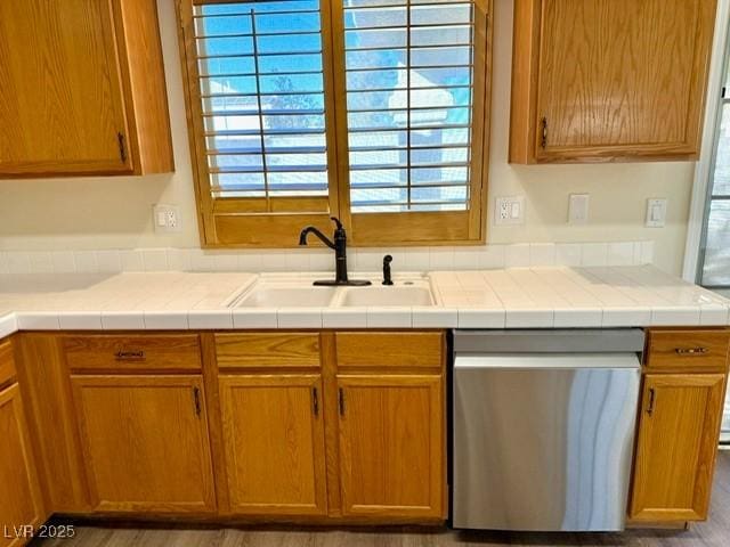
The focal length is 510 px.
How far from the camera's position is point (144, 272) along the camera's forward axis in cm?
228

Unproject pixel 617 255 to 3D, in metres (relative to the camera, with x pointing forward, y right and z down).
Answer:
(2.18, 1.07, -0.07)

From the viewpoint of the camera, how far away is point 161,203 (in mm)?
2250

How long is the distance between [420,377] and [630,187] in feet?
4.03

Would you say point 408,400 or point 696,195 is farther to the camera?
point 696,195

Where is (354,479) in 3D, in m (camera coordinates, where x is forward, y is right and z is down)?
(1.83, -0.04, 0.73)

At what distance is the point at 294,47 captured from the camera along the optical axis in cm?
203

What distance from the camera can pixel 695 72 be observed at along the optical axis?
1.71 meters

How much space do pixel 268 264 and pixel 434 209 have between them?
76 cm

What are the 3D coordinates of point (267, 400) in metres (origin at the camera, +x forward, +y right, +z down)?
(1.77, -0.33, 0.44)

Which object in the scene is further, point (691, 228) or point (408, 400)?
point (691, 228)

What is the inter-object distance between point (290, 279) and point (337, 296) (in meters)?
0.30

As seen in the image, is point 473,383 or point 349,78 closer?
point 473,383

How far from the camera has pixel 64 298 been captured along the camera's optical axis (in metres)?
1.88

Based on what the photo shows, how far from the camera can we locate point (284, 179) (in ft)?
7.09

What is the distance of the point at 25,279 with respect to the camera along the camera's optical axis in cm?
220

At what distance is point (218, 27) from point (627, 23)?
1.49m

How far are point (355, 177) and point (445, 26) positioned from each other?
0.67 meters

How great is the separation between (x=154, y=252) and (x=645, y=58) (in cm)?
205

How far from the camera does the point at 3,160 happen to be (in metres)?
1.90

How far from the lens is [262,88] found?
6.79 feet
